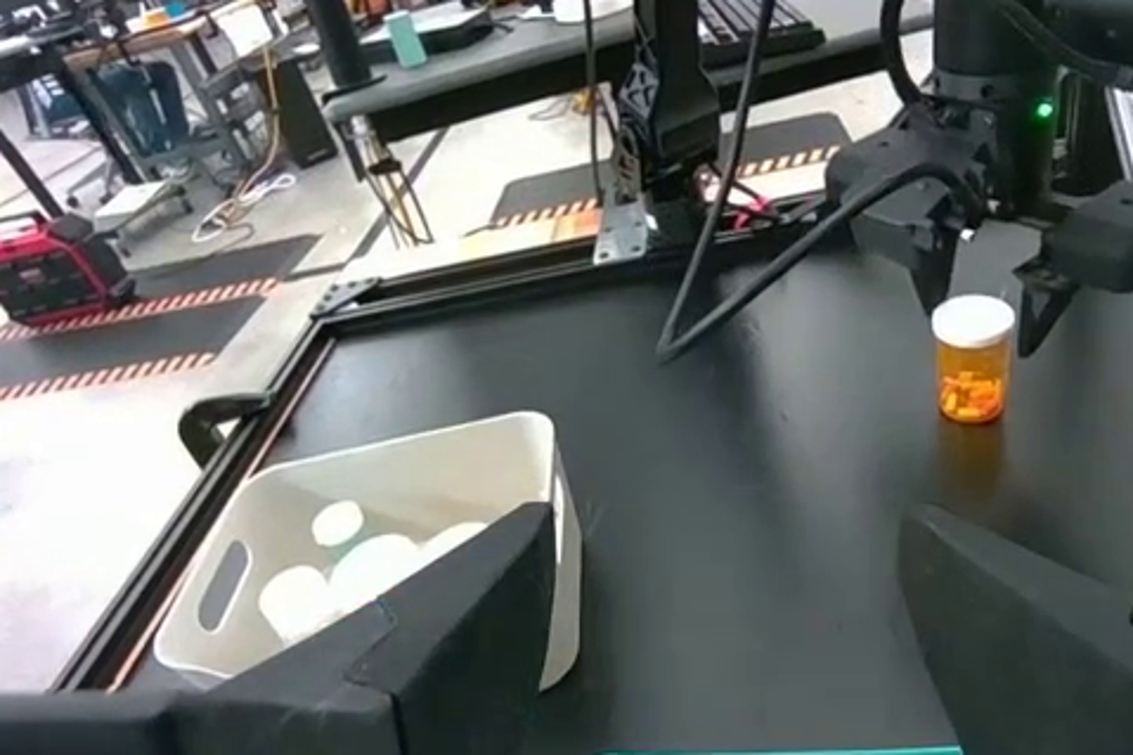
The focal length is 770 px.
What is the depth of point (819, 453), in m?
0.489
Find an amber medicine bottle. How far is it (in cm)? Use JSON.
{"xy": [973, 363], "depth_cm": 44.7}
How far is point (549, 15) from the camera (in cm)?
98.5
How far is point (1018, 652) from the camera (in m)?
0.077
